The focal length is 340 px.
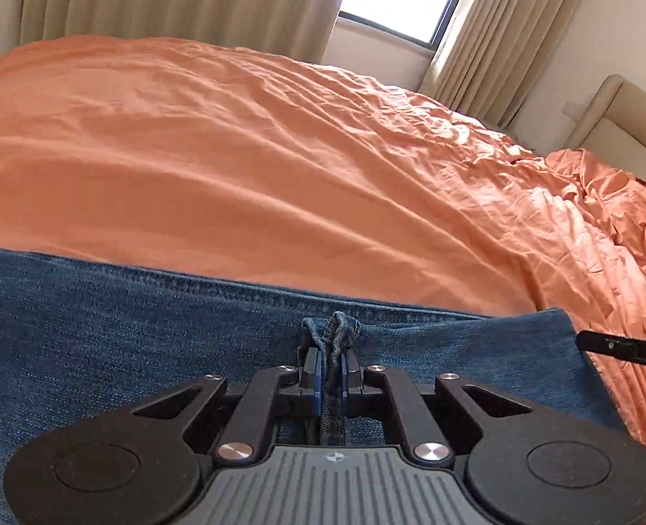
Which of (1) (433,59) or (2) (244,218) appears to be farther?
(1) (433,59)

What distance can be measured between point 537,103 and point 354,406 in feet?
7.014

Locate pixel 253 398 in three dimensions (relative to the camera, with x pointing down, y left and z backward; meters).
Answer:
(0.036, 0.019, -0.082)

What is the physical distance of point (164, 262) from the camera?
7.41 inches

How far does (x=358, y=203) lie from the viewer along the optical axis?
29.5 centimetres

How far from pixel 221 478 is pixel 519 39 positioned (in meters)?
2.058

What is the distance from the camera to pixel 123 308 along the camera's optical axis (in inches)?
5.61

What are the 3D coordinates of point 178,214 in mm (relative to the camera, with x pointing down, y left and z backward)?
(-34, 101, -217)

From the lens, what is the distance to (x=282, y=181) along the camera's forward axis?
284 millimetres

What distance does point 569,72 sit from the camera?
125.4 cm

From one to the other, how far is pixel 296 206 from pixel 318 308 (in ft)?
0.365

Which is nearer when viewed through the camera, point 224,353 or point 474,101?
point 224,353

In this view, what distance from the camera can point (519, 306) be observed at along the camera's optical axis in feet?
0.938

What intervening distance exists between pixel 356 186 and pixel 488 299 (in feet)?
0.527

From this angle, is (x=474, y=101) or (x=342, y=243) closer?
(x=342, y=243)

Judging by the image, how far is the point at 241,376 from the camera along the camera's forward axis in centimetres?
14.9

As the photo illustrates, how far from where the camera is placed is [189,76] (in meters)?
0.411

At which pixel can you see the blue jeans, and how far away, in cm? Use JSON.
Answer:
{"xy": [109, 325], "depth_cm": 13.4}
